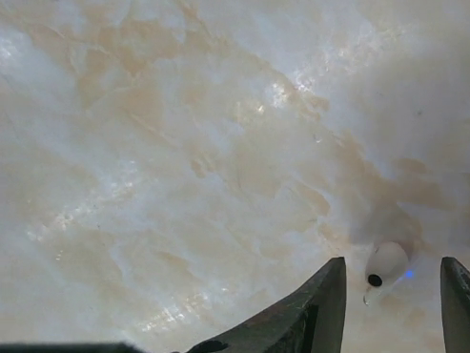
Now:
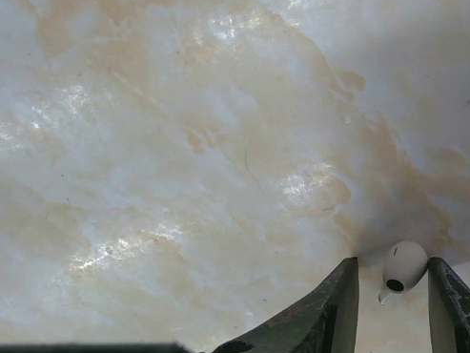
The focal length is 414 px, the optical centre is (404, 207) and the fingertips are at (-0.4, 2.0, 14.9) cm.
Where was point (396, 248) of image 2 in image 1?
[377, 248]
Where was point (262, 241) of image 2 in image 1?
[258, 255]
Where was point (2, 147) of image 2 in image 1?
[51, 183]
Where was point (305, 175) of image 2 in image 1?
[289, 190]
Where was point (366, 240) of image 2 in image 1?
[348, 248]
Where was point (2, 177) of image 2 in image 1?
[47, 207]
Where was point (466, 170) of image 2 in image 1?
[428, 176]
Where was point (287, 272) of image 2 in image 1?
[282, 283]
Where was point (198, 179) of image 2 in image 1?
[202, 201]
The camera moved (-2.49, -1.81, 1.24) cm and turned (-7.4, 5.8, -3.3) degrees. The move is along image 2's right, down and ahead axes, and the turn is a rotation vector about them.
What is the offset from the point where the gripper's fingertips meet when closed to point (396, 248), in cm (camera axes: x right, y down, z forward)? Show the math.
Same point in image 1: (377, 248)
Lens distortion: small
Corrected for the turn = (377, 248) rotated by (7.4, -5.8, 3.3) degrees = (334, 192)
Disparity in x = 334 - 396 = -62 px
Pixels from centre = 334 - 404 = -70 px
Depth = (focal length * move right - pixels from centre * move ahead) / disparity = (414 * (-2.49) - (-70) * 1.24) / (-62) = (-1030.86 - (-86.8)) / (-62) = -944.06 / (-62) = 15.2 cm
Right of the camera = (x - centre x) * depth / focal length = (396 - 404) * 15.2 / 414 = -0.3 cm
Down from the camera = (y - centre y) * depth / focal length = (248 - 207) * 15.2 / 414 = 1.5 cm
Offset = (right, down, depth) - fingertips = (-0.3, 1.5, 15.2) - (-0.4, 2.0, 14.9) = (0.1, -0.5, 0.3) cm
Between the fingers? maybe
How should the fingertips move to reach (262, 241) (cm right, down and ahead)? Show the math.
Same point in image 1: (258, 255)
Lens distortion: small
Corrected for the turn = (258, 255) rotated by (7.4, -5.8, 3.3) degrees = (209, 192)
Disparity in x = 209 - 262 = -53 px
Pixels from centre = 209 - 404 = -195 px
Depth = (focal length * move right - pixels from centre * move ahead) / disparity = (414 * (-2.49) - (-195) * 1.24) / (-53) = (-1030.86 - (-241.8)) / (-53) = -789.06 / (-53) = 14.9 cm
Right of the camera = (x - centre x) * depth / focal length = (262 - 404) * 14.9 / 414 = -5.1 cm
Down from the camera = (y - centre y) * depth / focal length = (241 - 207) * 14.9 / 414 = 1.2 cm
Offset = (right, down, depth) - fingertips = (-5.1, 1.2, 14.9) - (-0.4, 2.0, 14.9) = (-4.7, -0.8, 0.0) cm
Between the fingers? maybe
